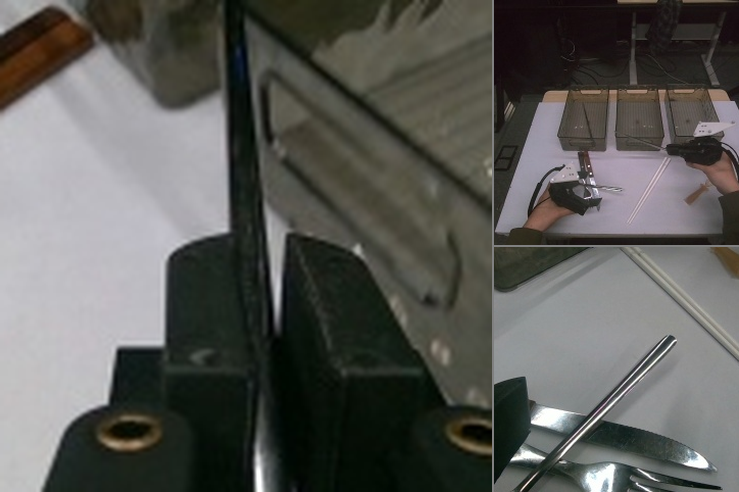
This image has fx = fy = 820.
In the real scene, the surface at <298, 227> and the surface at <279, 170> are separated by 22mm, point to point.
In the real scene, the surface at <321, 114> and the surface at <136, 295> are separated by 86mm, point to point.
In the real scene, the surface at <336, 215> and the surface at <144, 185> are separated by 84mm, point to point.
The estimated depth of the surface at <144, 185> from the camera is 296mm.
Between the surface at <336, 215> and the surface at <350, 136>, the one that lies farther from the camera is the surface at <336, 215>.
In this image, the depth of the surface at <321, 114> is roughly 220mm.
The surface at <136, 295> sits 262mm from the camera.
